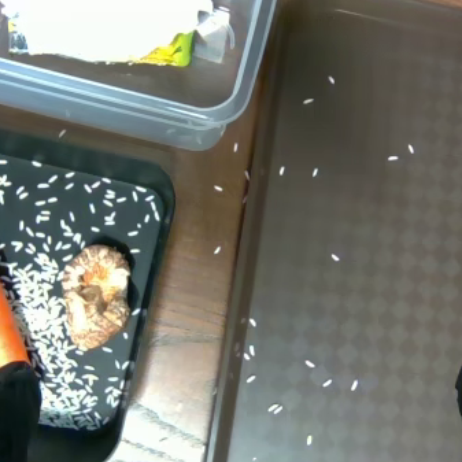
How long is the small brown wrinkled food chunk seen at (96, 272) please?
6 cm

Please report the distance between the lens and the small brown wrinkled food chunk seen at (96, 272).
28 cm

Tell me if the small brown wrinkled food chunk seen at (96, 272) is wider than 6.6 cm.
no

